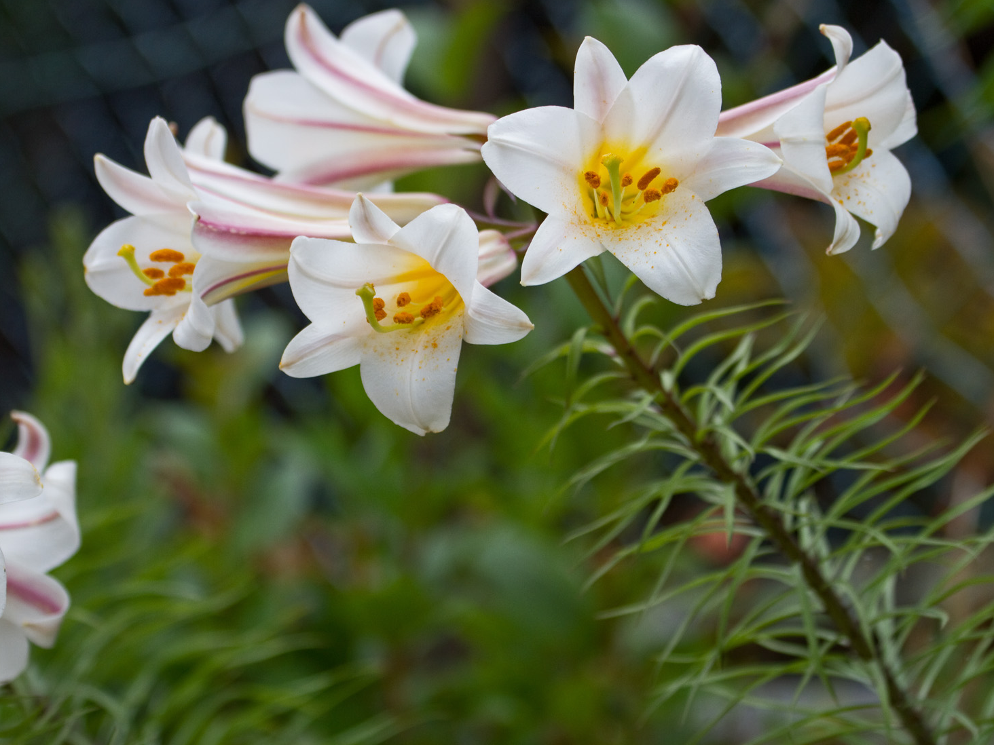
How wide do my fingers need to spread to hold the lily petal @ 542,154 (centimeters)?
Roughly 3.9cm.

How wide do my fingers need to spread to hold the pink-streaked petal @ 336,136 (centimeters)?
Roughly 3.5cm.

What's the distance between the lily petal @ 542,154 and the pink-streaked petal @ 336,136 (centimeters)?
The distance is about 15.5cm.

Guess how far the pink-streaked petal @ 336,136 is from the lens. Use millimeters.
682mm or so.

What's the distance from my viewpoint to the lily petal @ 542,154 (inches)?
About 22.0in from the camera.

